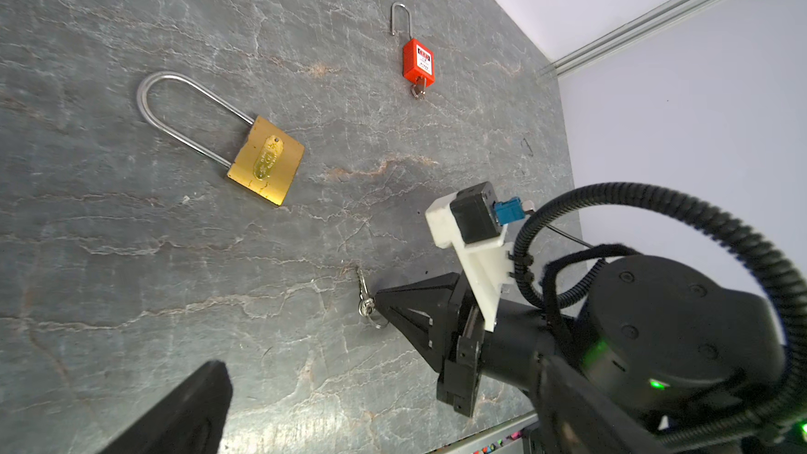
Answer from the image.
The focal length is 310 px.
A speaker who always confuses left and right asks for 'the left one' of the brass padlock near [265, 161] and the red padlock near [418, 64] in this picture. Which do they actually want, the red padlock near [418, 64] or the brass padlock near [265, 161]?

the red padlock

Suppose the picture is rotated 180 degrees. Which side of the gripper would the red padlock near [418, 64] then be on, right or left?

left

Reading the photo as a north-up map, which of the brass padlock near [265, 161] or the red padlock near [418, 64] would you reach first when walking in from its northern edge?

the red padlock

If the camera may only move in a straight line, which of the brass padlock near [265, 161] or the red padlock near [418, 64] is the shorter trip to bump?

the brass padlock

